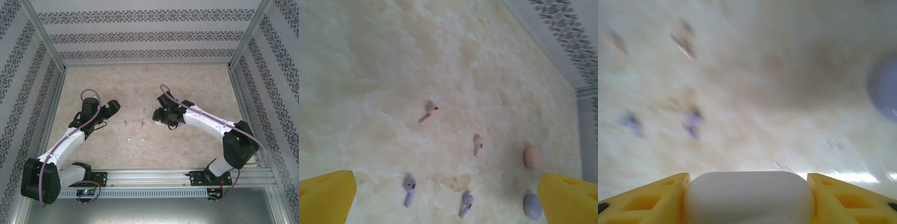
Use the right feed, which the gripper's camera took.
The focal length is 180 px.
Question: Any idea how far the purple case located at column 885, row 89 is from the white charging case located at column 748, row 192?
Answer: approximately 13.6 centimetres

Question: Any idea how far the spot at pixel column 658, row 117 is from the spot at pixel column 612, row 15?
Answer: approximately 13.6 centimetres

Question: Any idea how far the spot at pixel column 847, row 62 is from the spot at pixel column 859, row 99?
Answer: approximately 3.1 centimetres

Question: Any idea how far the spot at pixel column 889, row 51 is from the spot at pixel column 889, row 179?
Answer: approximately 10.2 centimetres

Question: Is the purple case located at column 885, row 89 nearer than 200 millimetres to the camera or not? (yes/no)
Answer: yes

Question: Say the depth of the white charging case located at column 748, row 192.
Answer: approximately 7.0 centimetres

